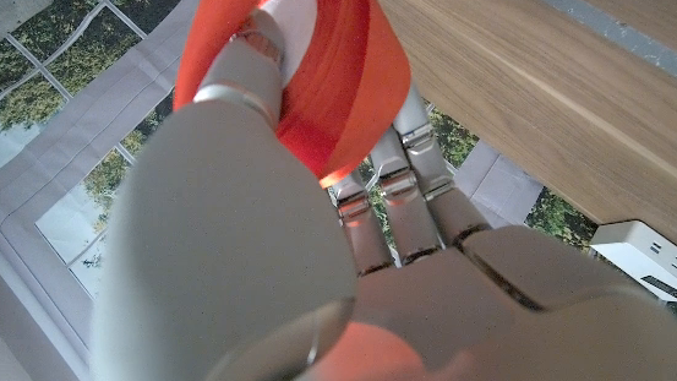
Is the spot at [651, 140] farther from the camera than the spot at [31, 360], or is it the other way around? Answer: the spot at [31, 360]
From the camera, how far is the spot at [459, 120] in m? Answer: 0.559 meters
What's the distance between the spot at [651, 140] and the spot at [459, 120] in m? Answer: 0.269 meters
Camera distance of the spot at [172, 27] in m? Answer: 0.634 meters
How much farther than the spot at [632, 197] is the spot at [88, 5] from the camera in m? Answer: 0.221 meters
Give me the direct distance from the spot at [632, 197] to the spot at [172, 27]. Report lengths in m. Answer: 0.932 meters
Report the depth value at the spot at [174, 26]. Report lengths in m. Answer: 0.635 meters
